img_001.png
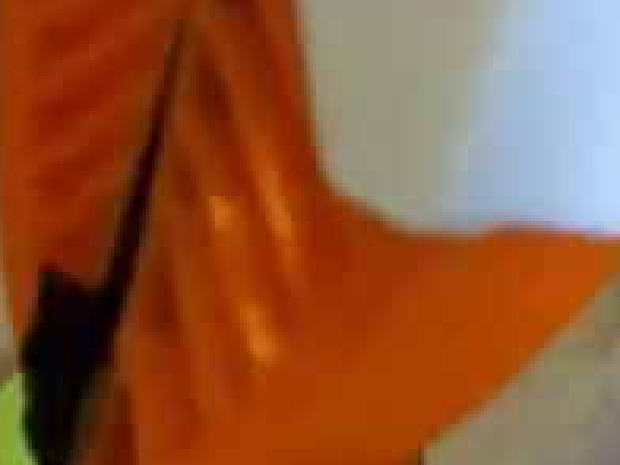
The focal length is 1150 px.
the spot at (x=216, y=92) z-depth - 4.4 inches
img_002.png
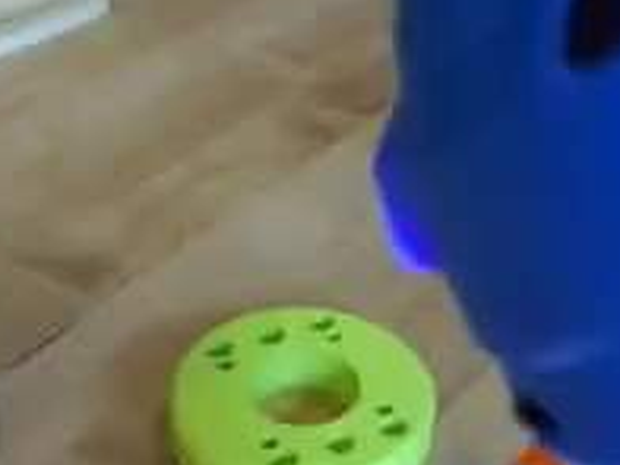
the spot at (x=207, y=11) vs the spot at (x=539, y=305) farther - the spot at (x=207, y=11)
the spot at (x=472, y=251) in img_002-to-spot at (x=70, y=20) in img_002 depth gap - 20.0 inches
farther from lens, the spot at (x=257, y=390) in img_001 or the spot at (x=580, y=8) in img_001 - the spot at (x=257, y=390) in img_001
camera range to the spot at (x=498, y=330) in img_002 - 5.4 inches
